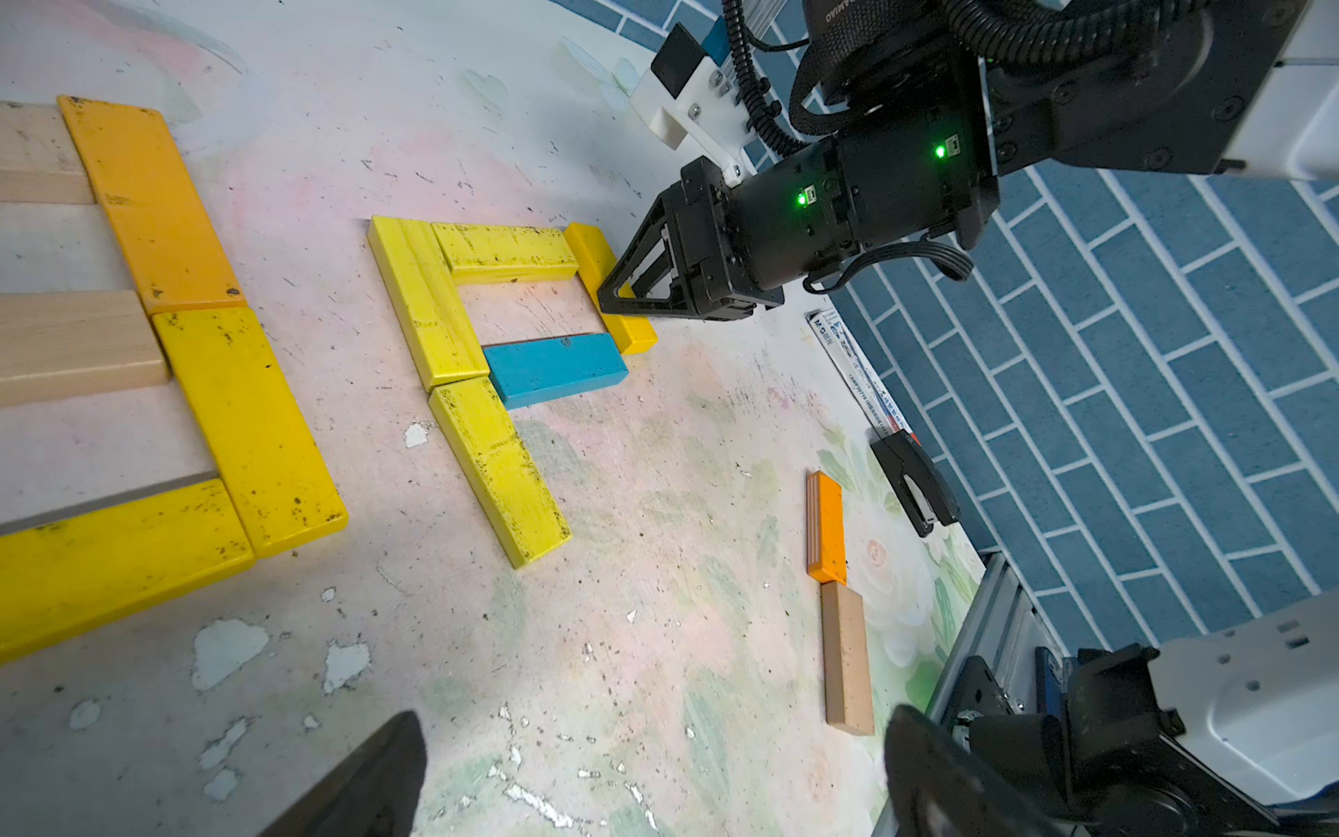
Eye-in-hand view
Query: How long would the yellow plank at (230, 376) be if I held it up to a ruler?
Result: approximately 9.2 centimetres
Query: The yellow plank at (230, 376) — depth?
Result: approximately 17.4 centimetres
